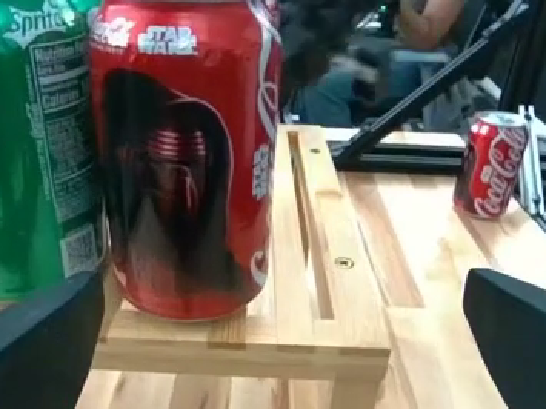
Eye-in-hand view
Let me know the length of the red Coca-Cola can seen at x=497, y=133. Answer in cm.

12.9 cm

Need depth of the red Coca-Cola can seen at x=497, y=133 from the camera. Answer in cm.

57.2 cm

